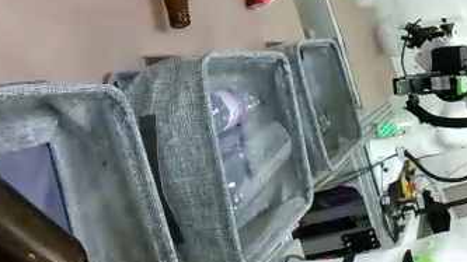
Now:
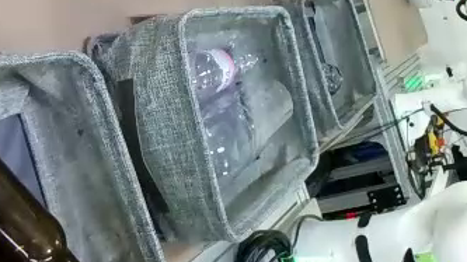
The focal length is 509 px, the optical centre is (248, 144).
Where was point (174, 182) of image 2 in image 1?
[191, 214]
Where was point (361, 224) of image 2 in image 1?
out of view
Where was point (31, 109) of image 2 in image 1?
[59, 139]
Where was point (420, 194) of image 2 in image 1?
[393, 237]
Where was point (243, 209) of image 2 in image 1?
[251, 242]
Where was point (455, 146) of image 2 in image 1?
[425, 191]
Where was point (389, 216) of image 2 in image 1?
[371, 255]
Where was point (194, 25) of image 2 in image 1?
[209, 67]
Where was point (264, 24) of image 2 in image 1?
[263, 68]
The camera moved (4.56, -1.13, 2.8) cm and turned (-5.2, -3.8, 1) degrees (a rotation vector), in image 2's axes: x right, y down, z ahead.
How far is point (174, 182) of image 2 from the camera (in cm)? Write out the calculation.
In image 1: (191, 214)
Lens distortion: small
With the camera's turn undone = (191, 214) rotated by (5.2, 3.8, -1) degrees = (226, 168)
Parallax in x = 226 - 174 = 52 px
Pixels from centre = 226 - 248 = -22 px
Depth = (focal length * move right - pixels from centre * move ahead) / parallax = (509 * 4.56 - (-22) * 2.8) / 52 = (2321.04 - (-61.6)) / 52 = 2382.64 / 52 = 45.8 cm
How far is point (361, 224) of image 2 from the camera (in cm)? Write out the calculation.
In image 1: out of view, so can't triangulate
Depth ≈ 95.2 cm
